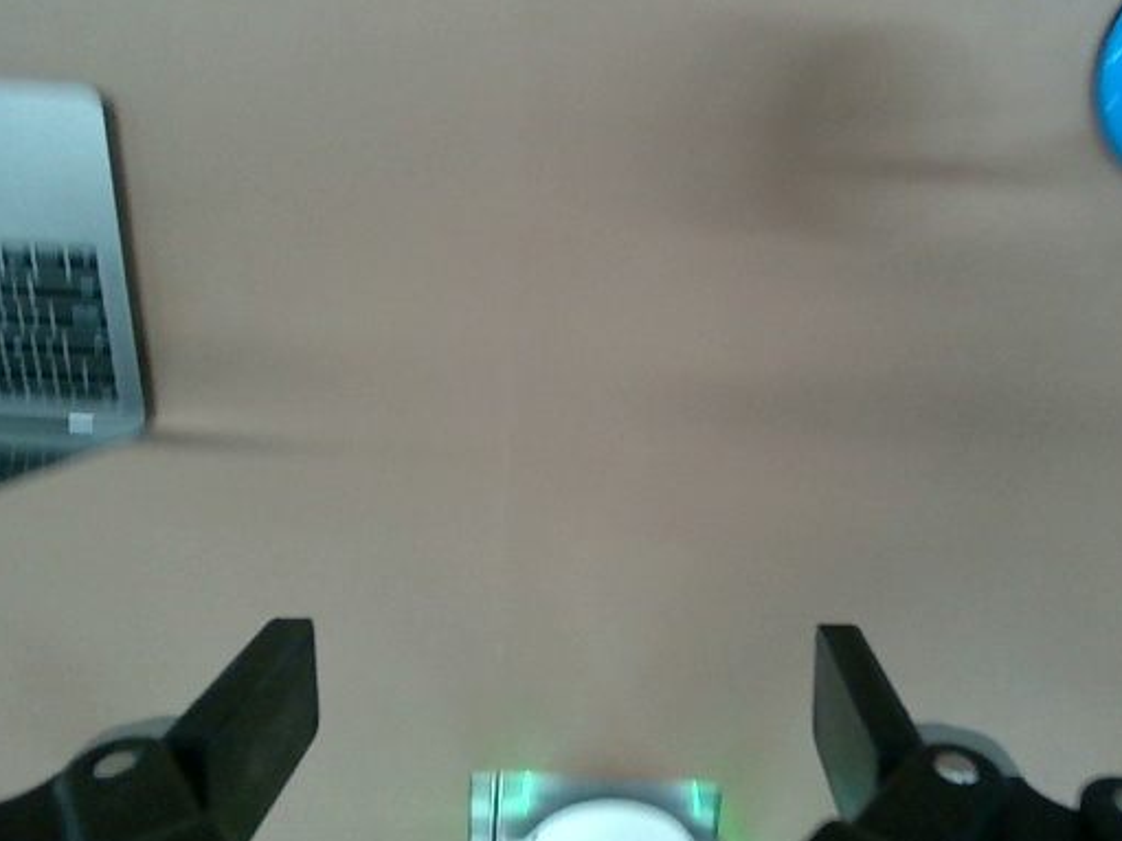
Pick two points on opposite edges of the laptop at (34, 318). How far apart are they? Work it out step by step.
True span ≈ 23.1 cm
Edges: (34, 82), (34, 468)
Apparent span = 468 - 82 = 386 px
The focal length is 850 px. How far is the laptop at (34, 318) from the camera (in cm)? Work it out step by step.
Depth = focal length · true span / apparent span = 850 · 23.1 / 386 = 50.9 cm
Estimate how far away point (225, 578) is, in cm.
59.1
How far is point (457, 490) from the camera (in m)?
0.572
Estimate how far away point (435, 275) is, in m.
0.521
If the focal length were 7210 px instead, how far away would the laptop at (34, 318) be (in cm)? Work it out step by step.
Depth = focal length · true span / apparent span = 7210 · 23.1 / 386 = 431.5 cm
